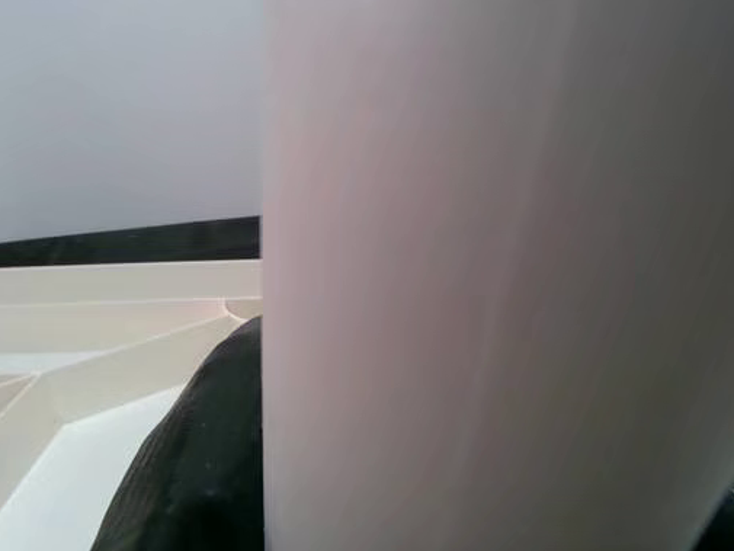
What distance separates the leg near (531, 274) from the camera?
roughly 0.051 m

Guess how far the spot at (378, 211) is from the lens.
roughly 0.052 m

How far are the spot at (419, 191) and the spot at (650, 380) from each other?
roughly 0.028 m

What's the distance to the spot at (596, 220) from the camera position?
roughly 0.049 m

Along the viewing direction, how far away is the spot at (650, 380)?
roughly 0.055 m

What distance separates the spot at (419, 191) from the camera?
roughly 0.050 m

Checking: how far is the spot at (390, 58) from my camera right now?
roughly 0.047 m

